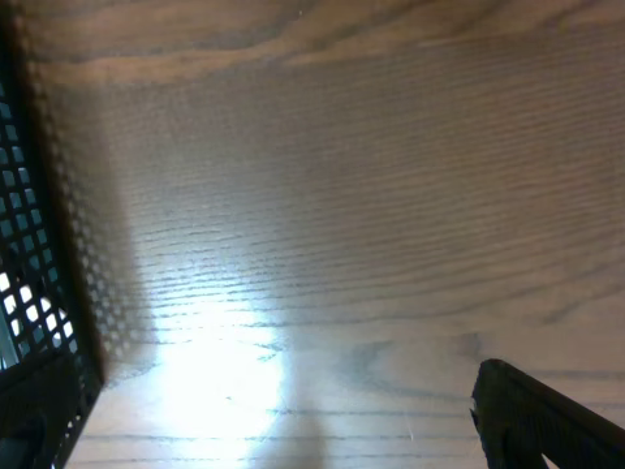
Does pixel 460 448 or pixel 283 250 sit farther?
pixel 460 448

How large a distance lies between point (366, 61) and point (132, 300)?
0.690ft

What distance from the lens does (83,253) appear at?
26.4 centimetres

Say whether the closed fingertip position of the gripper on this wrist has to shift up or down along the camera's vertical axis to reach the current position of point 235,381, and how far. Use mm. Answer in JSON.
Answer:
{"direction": "down", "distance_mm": 68}

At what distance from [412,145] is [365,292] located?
9.6cm

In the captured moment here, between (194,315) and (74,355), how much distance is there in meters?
0.079

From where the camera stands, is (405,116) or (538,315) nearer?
(405,116)

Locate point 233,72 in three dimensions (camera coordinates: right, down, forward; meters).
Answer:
(-0.046, -0.094, 0.241)

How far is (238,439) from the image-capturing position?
304 mm

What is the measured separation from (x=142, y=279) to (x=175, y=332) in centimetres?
4.3

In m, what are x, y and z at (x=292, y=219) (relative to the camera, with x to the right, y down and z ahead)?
(-0.013, -0.009, 0.264)

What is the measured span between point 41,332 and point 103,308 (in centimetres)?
5.7

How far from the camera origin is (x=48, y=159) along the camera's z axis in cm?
24.8

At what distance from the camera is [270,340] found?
28.5cm

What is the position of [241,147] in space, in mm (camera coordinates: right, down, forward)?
(-43, -52, 252)

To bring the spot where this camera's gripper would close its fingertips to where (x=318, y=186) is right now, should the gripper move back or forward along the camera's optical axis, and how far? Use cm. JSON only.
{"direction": "forward", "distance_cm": 16.5}

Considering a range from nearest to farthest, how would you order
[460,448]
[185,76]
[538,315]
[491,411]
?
[491,411], [185,76], [538,315], [460,448]

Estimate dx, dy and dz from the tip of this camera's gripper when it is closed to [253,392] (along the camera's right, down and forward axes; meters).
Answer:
(-0.033, 0.077, 0.200)

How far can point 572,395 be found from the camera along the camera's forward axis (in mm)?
301

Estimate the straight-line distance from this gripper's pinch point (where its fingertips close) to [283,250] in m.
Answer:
0.177

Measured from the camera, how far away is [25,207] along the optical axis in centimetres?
21.9

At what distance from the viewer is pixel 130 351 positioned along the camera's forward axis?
0.930ft

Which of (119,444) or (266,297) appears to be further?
(119,444)

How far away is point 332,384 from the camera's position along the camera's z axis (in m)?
0.294

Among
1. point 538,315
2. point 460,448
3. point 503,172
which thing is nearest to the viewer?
point 503,172

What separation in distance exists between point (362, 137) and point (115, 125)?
0.490ft

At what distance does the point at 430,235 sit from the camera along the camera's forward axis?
270 mm
